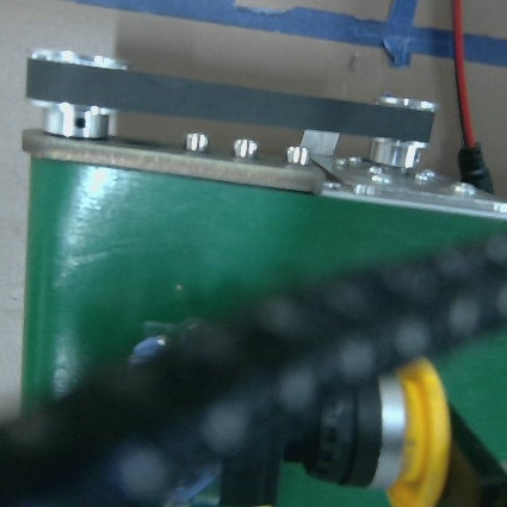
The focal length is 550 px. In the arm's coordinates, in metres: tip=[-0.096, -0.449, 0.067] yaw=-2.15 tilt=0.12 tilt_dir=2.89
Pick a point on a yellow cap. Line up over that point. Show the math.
Yellow cap: pixel (418, 488)
Where the gripper would land: (269, 421)
Offset right in the image ≈ 0.033 m
Offset up in the image ≈ -0.003 m
Image right, in the arm's axes = (cos(yaw), sin(yaw)) = (cos(-2.15), sin(-2.15)) = (-0.547, -0.837)
Image up, in the arm's axes = (-sin(yaw), cos(yaw)) = (0.837, -0.547)
Move = offset right * image right + offset up * image up = 0.033 * (-0.547, -0.837) + (-0.003) * (0.837, -0.547) = (-0.021, -0.026) m
Goal = tip + move = (-0.096, -0.449) + (-0.021, -0.026) = (-0.117, -0.475) m
Length of the move = sqrt((-0.021)^2 + (-0.026)^2) = 0.033 m
Lined up to begin with (within 0.02 m)? 0.033 >= 0.02, so no
